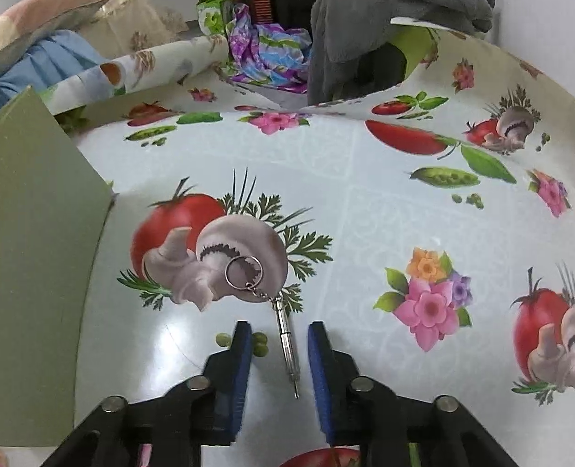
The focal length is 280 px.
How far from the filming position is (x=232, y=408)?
6.7cm

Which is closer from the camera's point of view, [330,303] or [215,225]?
[330,303]

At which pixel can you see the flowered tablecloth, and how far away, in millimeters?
[416,207], 162 millimeters

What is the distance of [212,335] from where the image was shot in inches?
5.05

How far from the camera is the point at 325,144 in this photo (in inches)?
7.57

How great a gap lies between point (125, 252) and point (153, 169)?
70mm

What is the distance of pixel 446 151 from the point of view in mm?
182

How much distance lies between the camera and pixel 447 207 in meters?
0.16

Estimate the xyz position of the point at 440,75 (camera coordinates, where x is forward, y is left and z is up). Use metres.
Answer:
(0.355, -0.246, 0.259)

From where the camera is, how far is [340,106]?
1.570 feet

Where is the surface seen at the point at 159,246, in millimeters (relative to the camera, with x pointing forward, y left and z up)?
(157, 76, -7)

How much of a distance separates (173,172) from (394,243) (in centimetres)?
15.4

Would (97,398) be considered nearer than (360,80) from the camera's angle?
Yes

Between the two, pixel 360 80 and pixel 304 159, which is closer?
pixel 304 159

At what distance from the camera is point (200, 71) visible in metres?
0.46

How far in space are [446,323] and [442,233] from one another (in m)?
0.05

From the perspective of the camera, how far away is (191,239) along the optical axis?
0.16 m

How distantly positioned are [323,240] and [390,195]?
54mm
